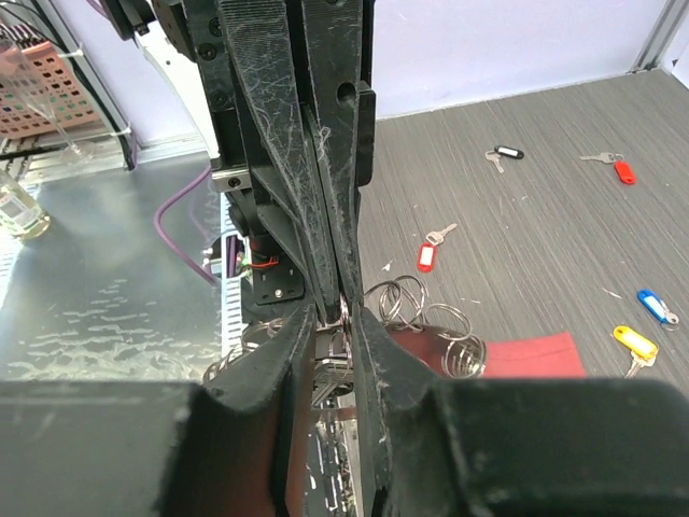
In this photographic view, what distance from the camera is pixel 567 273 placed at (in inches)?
22.23

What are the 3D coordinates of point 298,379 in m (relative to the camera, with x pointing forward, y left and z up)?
(0.087, 0.008, -0.024)

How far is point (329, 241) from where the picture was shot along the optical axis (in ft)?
0.512

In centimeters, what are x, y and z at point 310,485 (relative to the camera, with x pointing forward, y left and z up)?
(45.0, 3.0, -23.8)

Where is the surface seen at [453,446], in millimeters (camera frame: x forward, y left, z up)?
(32, -9, -14)

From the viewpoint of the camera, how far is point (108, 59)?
66.7cm

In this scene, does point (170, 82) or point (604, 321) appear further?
point (604, 321)

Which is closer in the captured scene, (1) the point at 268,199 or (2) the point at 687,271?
(1) the point at 268,199

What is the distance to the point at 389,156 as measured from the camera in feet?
2.375

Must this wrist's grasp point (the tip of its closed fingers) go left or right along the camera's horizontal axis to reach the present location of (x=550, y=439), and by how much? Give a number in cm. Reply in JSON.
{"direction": "right", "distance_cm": 1.8}

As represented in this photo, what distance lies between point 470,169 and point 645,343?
13.66 inches

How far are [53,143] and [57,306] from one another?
0.400m

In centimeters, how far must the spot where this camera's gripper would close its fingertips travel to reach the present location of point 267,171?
7.2

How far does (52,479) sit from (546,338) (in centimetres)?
55.9

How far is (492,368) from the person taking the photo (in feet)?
1.584

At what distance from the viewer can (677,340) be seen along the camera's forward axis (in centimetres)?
49.8

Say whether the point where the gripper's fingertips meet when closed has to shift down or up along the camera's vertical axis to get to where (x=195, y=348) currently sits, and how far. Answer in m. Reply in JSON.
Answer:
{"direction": "down", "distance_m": 0.094}

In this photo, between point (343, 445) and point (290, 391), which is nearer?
point (290, 391)

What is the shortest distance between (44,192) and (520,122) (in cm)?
86.2

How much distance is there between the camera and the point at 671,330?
19.95 inches

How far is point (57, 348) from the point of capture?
0.571 metres

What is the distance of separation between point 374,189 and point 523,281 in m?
0.267

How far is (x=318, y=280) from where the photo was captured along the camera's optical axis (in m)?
0.158

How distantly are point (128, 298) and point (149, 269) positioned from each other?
2.07 inches

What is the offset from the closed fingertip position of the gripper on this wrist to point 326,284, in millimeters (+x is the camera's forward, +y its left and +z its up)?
(6, 2, 10)

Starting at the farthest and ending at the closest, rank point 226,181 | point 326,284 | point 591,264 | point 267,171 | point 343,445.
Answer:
point 591,264 > point 343,445 > point 226,181 > point 267,171 > point 326,284

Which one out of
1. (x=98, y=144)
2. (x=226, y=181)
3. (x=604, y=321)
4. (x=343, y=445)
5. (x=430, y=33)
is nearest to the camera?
(x=226, y=181)
